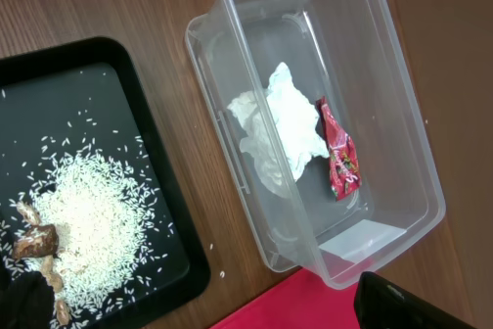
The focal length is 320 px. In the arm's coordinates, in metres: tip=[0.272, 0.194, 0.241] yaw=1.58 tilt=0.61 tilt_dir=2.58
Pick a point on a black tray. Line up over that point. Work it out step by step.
Black tray: at (69, 78)
Going straight down, the gripper lands at: (117, 217)
Error right in the picture: about -0.051 m
Error up in the picture: about 0.140 m
Picture right, in the arm's axes = (cos(yaw), sin(yaw)) = (cos(1.58), sin(1.58)) = (-0.009, 1.000)
Picture up, in the arm's axes = (-sin(yaw), cos(yaw)) = (-1.000, -0.009)
Move = error right * picture right + error up * picture up = -0.051 * (-0.009, 1.000) + 0.140 * (-1.000, -0.009) = (-0.140, -0.052) m
Target = tip + move = (0.272, 0.194) + (-0.140, -0.052) = (0.132, 0.142) m
Length of the move = sqrt((-0.140)^2 + (-0.052)^2) = 0.149 m
Lined up before moving (within 0.02 m)? 0.149 >= 0.02, so no
